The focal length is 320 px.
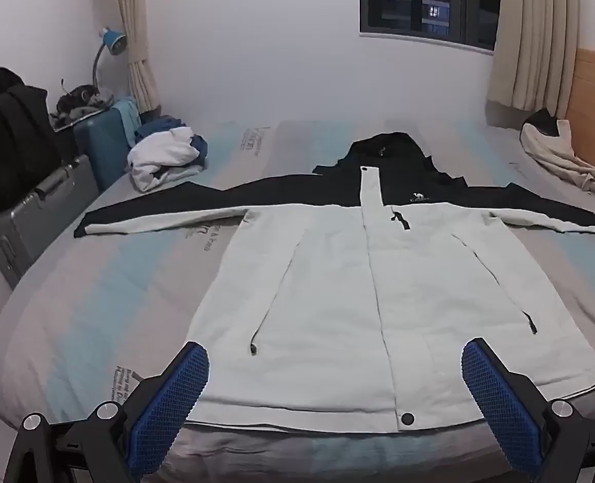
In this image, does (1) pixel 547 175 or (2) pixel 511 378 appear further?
(1) pixel 547 175

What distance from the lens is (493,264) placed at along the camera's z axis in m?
0.47

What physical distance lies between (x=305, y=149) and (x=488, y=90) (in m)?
0.91

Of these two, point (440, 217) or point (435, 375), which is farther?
point (440, 217)

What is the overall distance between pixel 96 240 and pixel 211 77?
0.93 m

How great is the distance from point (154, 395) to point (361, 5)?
1.44m

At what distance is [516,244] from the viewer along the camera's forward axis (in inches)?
19.98

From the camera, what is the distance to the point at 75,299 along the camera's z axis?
47.4 cm

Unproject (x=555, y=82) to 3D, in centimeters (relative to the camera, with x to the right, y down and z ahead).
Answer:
(116.3, -78.3, 96.4)

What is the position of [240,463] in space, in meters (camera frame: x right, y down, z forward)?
(-0.070, 0.239, 0.281)

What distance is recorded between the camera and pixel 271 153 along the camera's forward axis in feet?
3.45

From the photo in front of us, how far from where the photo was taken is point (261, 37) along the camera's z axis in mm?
1132

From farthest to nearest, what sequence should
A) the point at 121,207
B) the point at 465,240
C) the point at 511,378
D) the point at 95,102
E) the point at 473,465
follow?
the point at 95,102, the point at 121,207, the point at 465,240, the point at 473,465, the point at 511,378

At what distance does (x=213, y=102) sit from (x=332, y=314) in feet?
4.03

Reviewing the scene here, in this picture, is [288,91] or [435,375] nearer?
[435,375]

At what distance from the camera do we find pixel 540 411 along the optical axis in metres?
0.06

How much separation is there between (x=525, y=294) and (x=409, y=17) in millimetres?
1276

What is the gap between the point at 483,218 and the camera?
1.967ft

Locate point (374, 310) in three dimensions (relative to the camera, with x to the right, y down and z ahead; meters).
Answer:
(0.104, 0.093, 0.413)

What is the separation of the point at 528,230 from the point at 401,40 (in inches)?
39.27

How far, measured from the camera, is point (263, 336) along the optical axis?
0.38 m

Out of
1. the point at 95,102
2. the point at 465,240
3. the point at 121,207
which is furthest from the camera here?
the point at 95,102

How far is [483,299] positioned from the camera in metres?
0.41
